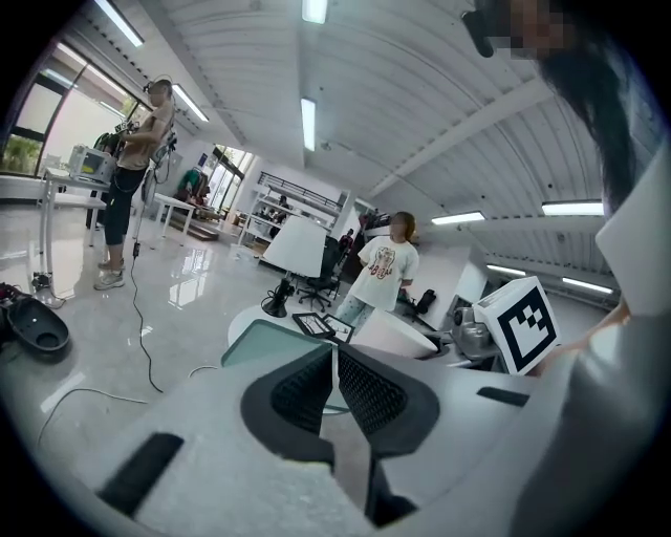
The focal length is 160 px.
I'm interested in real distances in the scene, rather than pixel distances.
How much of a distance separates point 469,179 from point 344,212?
8.972 feet

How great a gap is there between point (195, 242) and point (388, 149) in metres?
4.129

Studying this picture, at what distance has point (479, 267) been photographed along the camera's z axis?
3.975 meters

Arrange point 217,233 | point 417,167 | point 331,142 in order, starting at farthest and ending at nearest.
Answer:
point 217,233, point 331,142, point 417,167

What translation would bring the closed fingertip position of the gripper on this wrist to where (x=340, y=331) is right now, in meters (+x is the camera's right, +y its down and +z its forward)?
(0.009, 0.212, 0.512)

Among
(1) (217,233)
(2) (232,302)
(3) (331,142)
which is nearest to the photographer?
(2) (232,302)

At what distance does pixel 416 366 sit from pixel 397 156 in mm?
3074

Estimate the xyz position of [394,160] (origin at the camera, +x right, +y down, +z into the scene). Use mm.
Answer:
(1032, -1876, 2394)

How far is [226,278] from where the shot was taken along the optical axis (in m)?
2.082

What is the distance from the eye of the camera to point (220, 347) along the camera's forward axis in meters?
0.993

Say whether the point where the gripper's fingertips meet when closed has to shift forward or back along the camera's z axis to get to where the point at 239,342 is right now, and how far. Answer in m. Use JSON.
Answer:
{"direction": "forward", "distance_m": 0.217}

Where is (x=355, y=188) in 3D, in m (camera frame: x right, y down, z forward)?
(0.519, -2.071, 3.877)

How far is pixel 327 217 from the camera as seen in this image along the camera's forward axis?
12.294 feet

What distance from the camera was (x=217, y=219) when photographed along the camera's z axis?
14.215 ft

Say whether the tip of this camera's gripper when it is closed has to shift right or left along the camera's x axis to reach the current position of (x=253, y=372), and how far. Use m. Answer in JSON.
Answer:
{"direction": "left", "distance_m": 0.050}

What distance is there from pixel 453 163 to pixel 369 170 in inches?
66.25

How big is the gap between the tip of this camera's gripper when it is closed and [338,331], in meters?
0.547

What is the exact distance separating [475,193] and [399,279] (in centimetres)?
240.5

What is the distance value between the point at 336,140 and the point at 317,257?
297.8cm

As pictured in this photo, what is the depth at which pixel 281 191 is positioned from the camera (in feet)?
11.491

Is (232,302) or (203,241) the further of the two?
(203,241)

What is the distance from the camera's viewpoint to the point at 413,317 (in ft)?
15.595

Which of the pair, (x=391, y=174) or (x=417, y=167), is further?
(x=391, y=174)

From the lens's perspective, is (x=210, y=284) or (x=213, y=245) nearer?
(x=210, y=284)

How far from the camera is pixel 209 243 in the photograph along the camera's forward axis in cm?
306.2

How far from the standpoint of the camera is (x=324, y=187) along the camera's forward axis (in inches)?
176.62

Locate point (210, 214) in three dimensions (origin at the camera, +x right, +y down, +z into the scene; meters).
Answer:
(-3.872, -1.630, 3.998)
